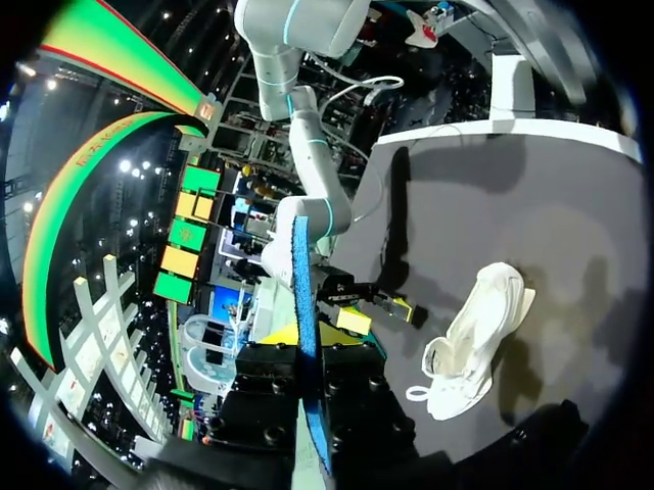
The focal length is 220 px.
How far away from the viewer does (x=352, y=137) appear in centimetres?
222.9

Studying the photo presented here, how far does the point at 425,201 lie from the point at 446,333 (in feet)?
1.121

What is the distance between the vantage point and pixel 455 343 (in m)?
0.266

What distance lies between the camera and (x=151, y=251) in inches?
224.25

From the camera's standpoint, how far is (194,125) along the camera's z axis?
4.643 m

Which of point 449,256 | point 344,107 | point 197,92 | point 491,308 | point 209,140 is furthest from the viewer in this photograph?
point 197,92

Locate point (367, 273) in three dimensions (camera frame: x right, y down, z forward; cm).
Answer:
(16.2, 9.8, 71.8)

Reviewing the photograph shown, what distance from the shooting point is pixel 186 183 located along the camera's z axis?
5572 mm

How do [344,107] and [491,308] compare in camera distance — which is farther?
[344,107]

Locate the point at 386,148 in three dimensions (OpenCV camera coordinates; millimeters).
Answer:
(277, -395, 801)

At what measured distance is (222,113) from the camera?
1.770 m

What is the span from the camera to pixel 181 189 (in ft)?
18.296

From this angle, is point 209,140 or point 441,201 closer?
point 441,201

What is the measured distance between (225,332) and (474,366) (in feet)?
22.032

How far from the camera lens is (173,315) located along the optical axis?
20.416 feet

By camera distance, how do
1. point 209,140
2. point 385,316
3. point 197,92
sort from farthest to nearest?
point 197,92, point 209,140, point 385,316

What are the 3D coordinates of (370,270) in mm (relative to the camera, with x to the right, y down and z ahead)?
(169, 86, 703)

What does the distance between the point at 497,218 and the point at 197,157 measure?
7152mm

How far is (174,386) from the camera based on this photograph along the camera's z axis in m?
5.450

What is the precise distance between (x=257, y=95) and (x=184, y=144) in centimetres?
504.1

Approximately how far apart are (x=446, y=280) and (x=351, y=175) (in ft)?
9.233

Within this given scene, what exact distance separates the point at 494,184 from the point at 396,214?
0.340 m
